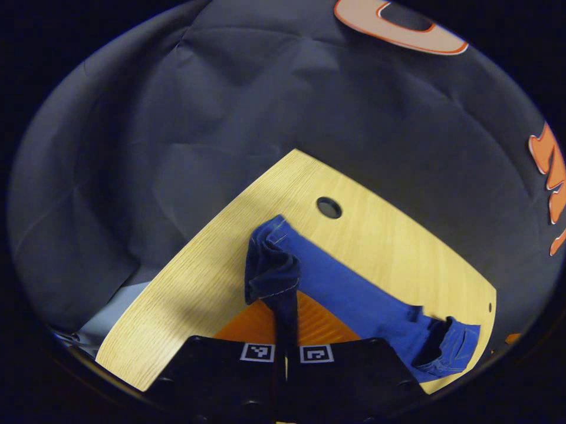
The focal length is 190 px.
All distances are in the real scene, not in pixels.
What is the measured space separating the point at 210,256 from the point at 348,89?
0.358 meters

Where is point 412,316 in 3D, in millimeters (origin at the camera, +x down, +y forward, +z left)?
(193, 208, -211)

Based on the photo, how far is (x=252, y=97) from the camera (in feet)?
1.059

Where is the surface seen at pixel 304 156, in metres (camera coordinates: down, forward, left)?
(-0.142, 0.410, -0.048)

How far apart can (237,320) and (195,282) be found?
111 mm

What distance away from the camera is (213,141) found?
425mm

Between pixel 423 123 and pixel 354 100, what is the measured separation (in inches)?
5.03

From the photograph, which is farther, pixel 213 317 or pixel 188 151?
pixel 188 151

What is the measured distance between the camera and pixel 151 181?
1.523 feet

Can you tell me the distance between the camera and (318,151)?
0.382m

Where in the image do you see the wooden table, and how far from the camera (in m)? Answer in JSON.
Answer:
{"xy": [382, 247], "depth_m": 0.307}

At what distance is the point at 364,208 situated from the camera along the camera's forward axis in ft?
1.184

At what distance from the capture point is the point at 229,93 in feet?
1.046

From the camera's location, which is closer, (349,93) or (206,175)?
(349,93)

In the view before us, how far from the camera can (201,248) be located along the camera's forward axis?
0.689ft

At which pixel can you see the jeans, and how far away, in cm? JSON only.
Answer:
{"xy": [358, 300], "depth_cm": 21.6}

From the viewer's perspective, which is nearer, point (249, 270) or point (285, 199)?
point (249, 270)

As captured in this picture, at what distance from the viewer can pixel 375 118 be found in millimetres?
263

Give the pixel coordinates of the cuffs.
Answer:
(271, 277)

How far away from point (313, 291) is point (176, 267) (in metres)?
0.167
